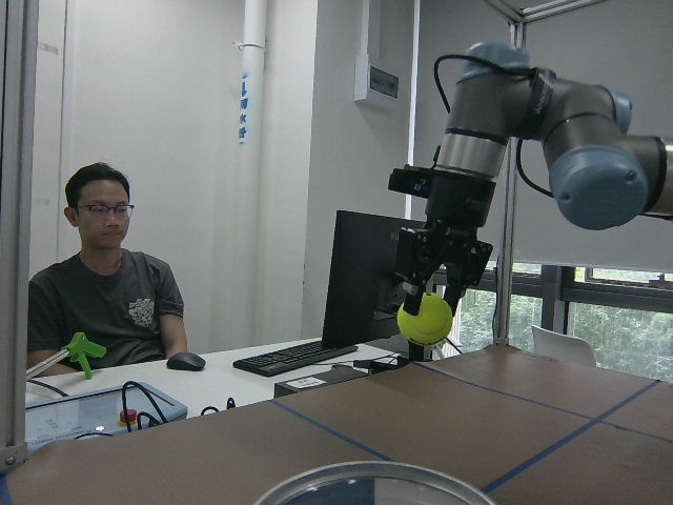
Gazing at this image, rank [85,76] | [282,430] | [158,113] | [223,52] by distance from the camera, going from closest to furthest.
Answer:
[282,430] < [85,76] < [158,113] < [223,52]

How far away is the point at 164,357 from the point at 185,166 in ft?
4.524

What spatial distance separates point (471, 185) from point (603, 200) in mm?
135

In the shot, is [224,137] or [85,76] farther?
[224,137]

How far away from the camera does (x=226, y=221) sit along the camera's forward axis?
281.3cm

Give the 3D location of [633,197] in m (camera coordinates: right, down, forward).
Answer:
(0.276, -0.053, 0.453)

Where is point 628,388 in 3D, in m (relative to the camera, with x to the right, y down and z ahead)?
(0.614, 0.283, 1.024)

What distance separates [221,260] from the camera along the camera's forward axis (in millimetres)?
2846

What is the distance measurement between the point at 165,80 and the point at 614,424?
256.9 cm

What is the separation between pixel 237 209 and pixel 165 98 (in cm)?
70.0

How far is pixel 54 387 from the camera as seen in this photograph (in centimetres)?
109.7

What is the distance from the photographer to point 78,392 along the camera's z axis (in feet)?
3.672

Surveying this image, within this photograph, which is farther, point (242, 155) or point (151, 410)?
point (242, 155)

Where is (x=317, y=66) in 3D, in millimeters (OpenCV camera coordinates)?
(-100, -959, 2493)

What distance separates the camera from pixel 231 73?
9.377ft

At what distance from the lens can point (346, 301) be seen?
1.132m

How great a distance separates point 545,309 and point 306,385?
79.94 inches

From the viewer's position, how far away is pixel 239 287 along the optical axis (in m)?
2.717

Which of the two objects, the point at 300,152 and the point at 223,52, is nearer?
the point at 300,152

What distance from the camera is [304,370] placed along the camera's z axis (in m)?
1.390

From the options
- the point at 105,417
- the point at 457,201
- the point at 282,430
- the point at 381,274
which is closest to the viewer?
the point at 457,201

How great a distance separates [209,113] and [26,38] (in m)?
2.334

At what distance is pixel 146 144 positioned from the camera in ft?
8.423
